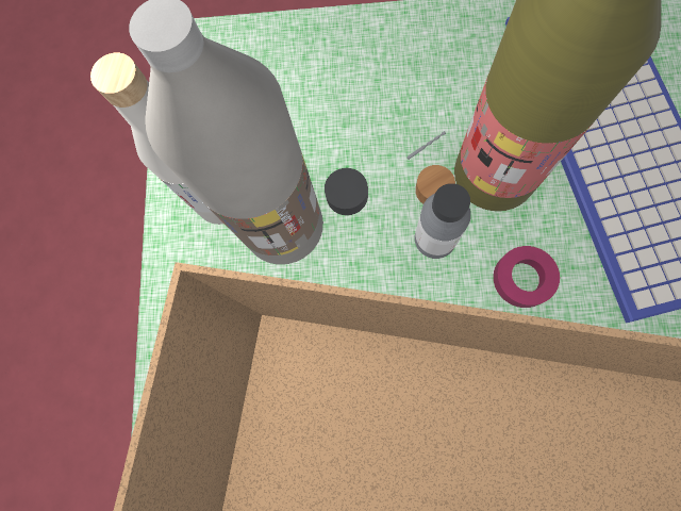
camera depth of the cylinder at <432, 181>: 51 cm
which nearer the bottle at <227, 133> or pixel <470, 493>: the bottle at <227, 133>
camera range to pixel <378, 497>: 45 cm
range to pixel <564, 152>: 39 cm
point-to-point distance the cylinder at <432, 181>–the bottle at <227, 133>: 28 cm
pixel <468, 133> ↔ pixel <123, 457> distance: 124 cm
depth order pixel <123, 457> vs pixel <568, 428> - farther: pixel <123, 457>
